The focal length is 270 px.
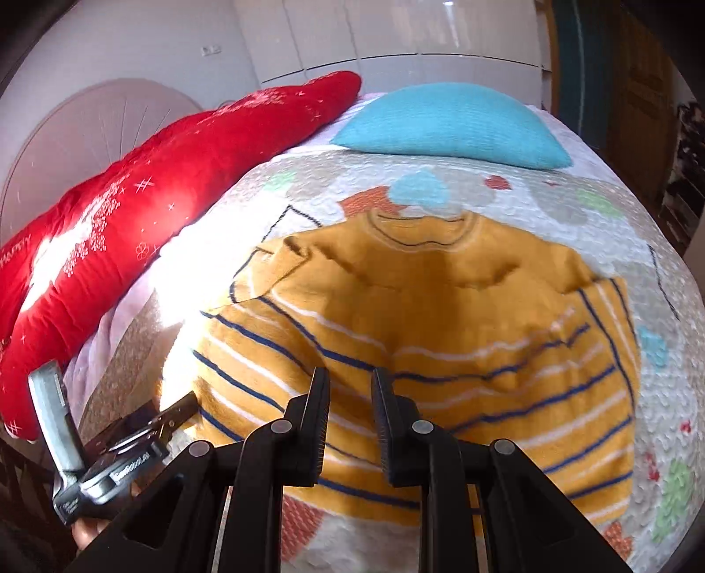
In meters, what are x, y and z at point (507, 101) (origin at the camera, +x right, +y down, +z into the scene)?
(0.289, -0.367, 0.322)

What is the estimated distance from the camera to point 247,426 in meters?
0.171

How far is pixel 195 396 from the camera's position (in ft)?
0.621

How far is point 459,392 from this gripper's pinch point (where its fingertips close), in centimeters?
7.3

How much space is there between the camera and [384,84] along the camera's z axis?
1408 mm

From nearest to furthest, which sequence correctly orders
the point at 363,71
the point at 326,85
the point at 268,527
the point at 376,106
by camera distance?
the point at 268,527
the point at 376,106
the point at 326,85
the point at 363,71

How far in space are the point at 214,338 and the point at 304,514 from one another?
15.6cm

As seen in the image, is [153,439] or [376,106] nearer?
[153,439]

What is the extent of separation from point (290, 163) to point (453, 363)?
523 mm

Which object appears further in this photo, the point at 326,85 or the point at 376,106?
the point at 326,85

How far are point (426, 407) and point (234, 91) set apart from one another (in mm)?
2207

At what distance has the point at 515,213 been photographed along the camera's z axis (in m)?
0.296

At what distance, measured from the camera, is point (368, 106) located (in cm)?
41.5

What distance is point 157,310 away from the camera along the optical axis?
1.049ft

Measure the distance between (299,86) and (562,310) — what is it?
0.935m

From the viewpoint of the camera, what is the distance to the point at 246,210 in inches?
16.76

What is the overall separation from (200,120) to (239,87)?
4.195 feet

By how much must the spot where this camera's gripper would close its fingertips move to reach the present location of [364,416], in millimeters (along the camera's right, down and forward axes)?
(8, 28, 17)

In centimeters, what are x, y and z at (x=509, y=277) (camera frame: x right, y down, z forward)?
(14.3, -2.3, 21.0)

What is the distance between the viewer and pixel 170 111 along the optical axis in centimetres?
98.0

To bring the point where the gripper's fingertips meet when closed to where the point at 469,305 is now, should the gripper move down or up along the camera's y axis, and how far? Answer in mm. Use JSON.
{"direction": "up", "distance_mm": 35}

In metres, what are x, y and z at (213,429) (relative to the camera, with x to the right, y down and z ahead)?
(-0.103, 0.096, 0.173)

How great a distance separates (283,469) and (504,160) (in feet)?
1.651

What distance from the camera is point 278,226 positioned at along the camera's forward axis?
381 millimetres

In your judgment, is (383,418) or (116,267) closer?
(383,418)

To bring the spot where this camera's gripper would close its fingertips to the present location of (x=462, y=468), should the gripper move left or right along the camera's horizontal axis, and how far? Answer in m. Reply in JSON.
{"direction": "right", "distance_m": 0.029}

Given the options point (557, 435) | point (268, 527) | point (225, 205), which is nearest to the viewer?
point (268, 527)
